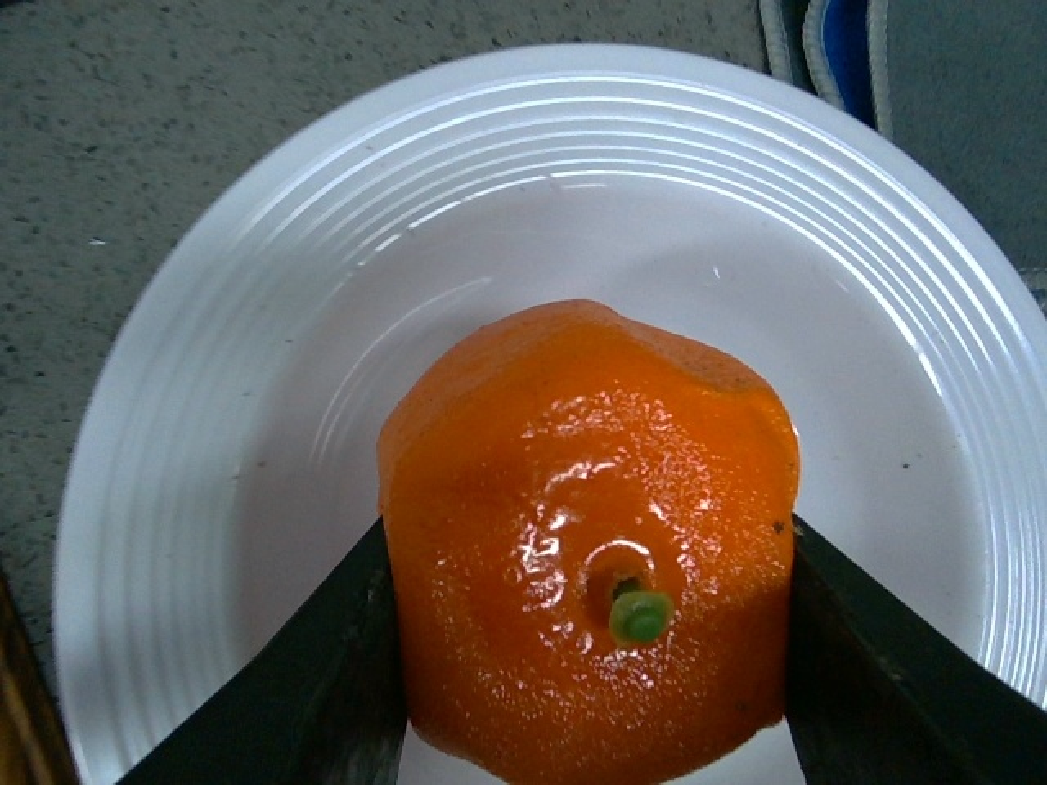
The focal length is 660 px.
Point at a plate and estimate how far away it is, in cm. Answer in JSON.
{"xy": [678, 188], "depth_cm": 14.8}
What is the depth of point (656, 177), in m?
0.15
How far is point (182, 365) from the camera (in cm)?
12.1
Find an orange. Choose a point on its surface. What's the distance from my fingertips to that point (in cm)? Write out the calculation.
Where the fingertips would meet: at (588, 520), depth: about 10.2 cm
Orange: at (583, 457), depth: about 7.5 cm
Forward = object depth - fingertip depth = 7.5 - 10.2 = -2.7 cm
Right of the fingertips: about -0.3 cm
Down from the fingertips: about -1.2 cm
Total distance = sqrt(forward^2 + right^2 + down^2) = sqrt((-2.7)^2 + (-0.3)^2 + (-1.2)^2) = 3.0 cm
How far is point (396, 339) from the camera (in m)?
0.14
